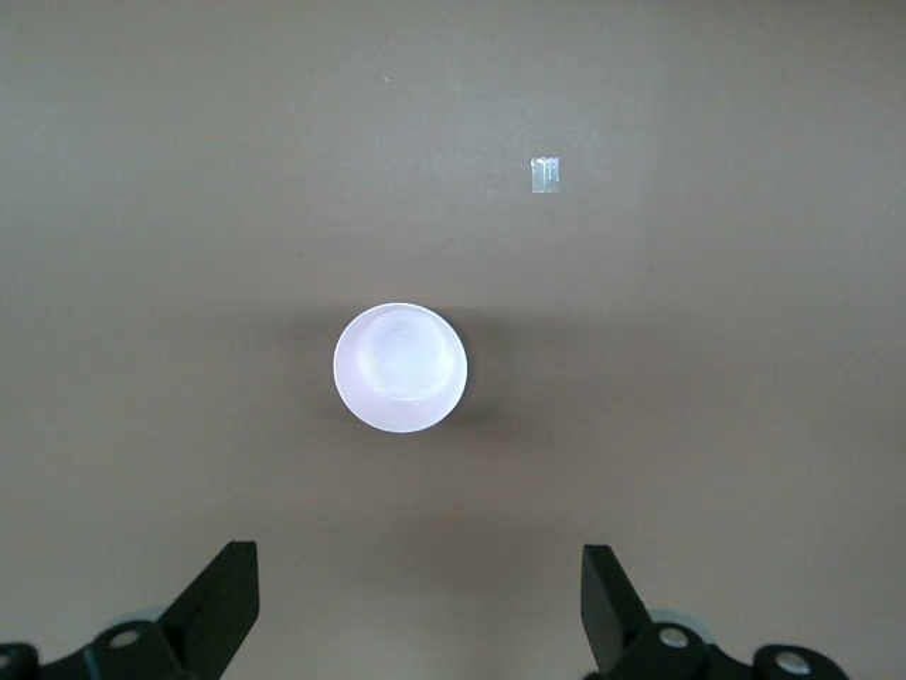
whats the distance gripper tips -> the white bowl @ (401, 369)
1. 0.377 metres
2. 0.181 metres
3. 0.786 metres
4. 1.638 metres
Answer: 1.
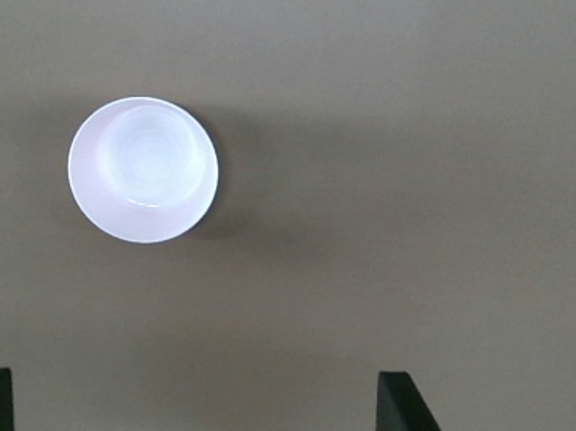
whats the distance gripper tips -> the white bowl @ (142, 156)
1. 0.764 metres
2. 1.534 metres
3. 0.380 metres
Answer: 3.
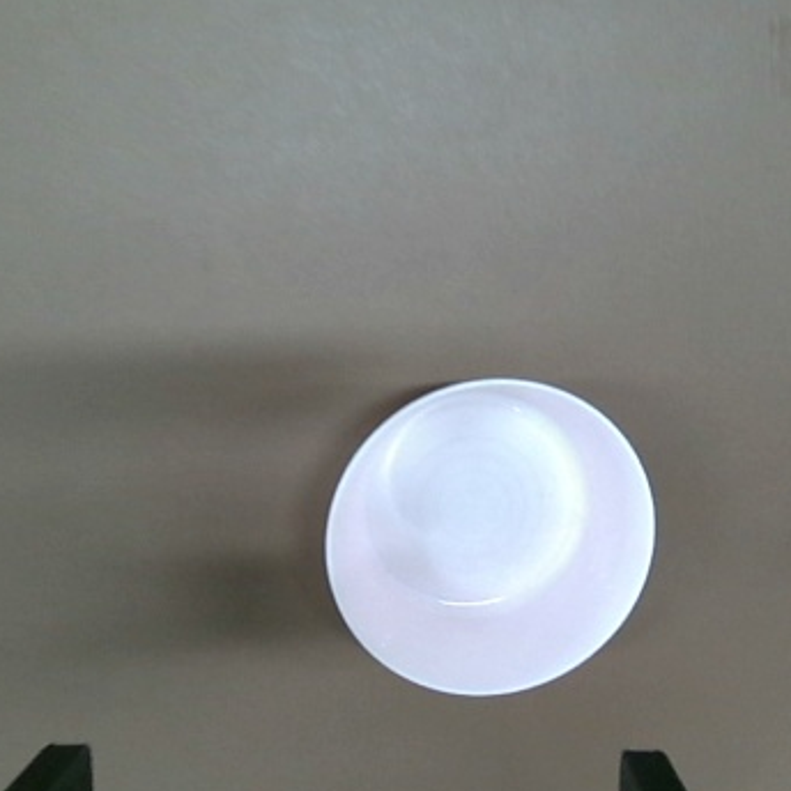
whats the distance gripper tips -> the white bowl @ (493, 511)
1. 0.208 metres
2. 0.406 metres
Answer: 1.
